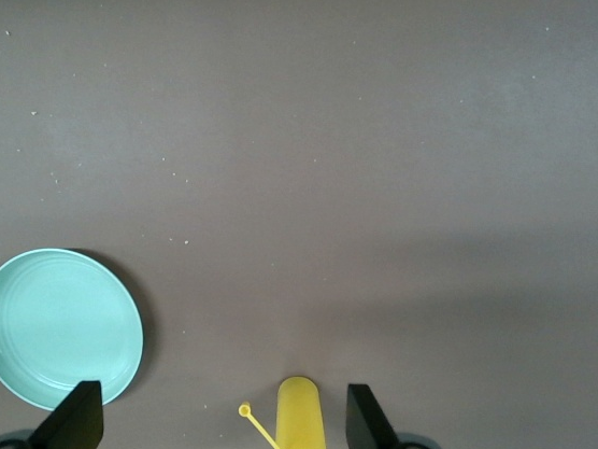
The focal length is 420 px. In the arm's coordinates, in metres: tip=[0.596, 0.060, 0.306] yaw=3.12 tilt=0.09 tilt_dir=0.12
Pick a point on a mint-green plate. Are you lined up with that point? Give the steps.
Mint-green plate: at (58, 322)
Spot straight below the gripper: (269, 258)
Offset right in the picture ≈ -0.254 m
Offset up in the picture ≈ -0.080 m
Picture right, in the arm's axes = (cos(yaw), sin(yaw)) = (cos(3.12), sin(3.12)) = (-1.000, 0.022)
Picture up, in the arm's axes = (-sin(yaw), cos(yaw)) = (-0.022, -1.000)
Move = offset right * picture right + offset up * picture up = -0.254 * (-1.000, 0.022) + (-0.080) * (-0.022, -1.000) = (0.256, 0.074) m
Target = tip + move = (0.596, 0.060) + (0.256, 0.074) = (0.852, 0.134) m
Distance to move = sqrt(0.256^2 + 0.074^2) = 0.266 m
Lined up (within 0.02 m)? 0.266 >= 0.02, so no
